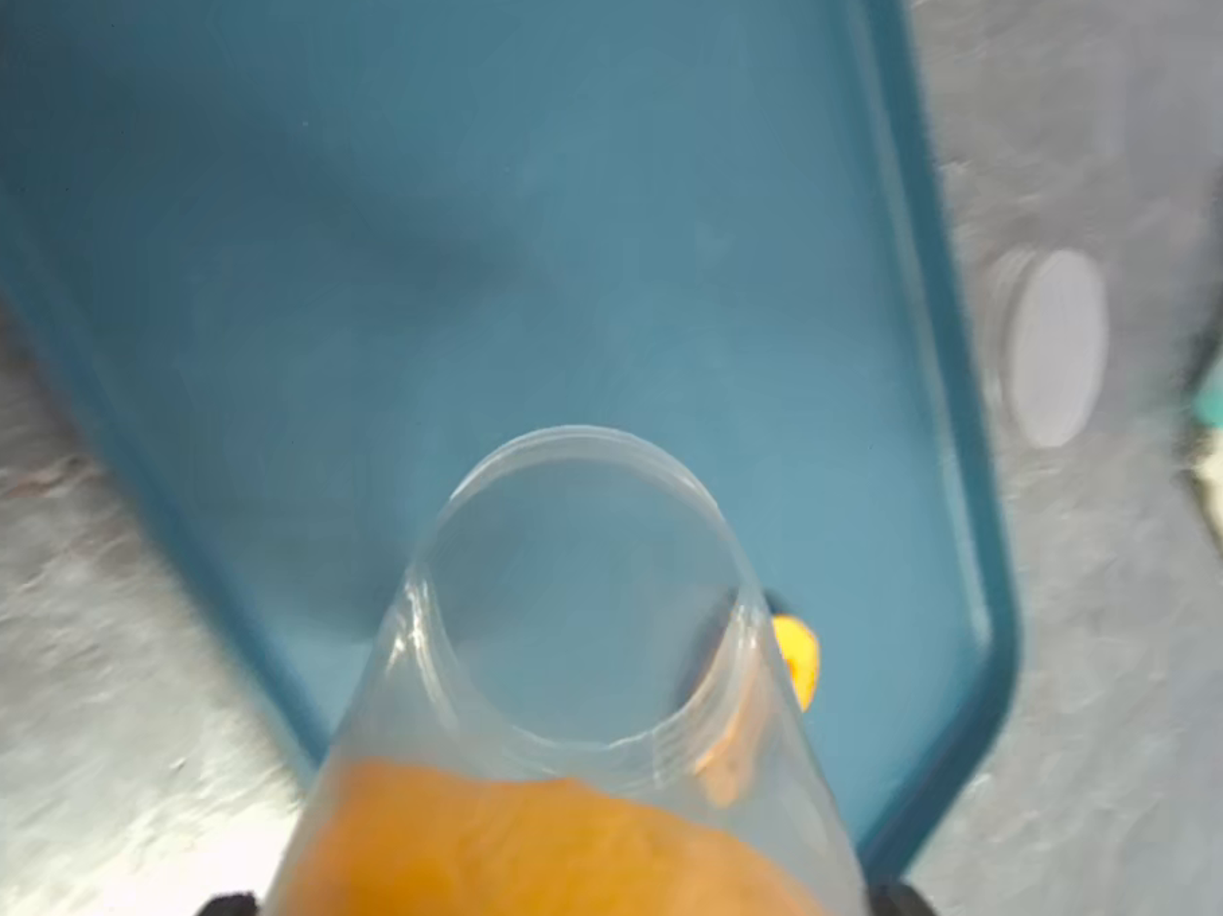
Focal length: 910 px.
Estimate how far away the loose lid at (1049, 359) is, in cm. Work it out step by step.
Actual size ≈ 6.9 cm
Opposite edges: (1049, 249), (1049, 448)
Size in the image = 448 − 249 = 199 px
Depth = focal length × actual size ÷ size in the image = 910 × 6.9 ÷ 199 = 31.6 cm
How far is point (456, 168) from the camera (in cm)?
17.4
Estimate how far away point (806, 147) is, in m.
0.233
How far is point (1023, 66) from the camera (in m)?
0.297
